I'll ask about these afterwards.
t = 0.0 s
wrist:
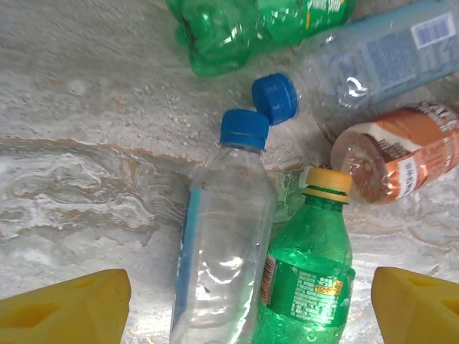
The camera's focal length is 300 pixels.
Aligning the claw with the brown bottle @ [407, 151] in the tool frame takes 99 mm to the right and 5 mm up.
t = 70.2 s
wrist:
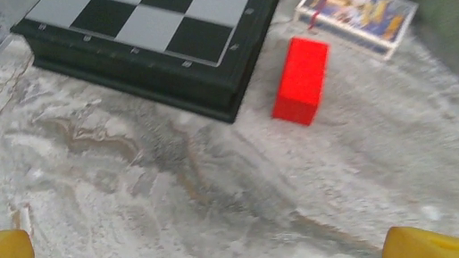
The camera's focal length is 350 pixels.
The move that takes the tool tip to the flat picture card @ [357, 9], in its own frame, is 132 mm to the right, 26 mm up and 247 mm forward.
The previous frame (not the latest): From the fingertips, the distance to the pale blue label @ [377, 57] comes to 162 mm.
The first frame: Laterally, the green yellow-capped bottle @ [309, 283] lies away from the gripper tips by 36 mm to the right.
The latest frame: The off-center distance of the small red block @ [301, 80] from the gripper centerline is 68 mm to the right.
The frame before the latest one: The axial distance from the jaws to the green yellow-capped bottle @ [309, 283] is 62 mm.
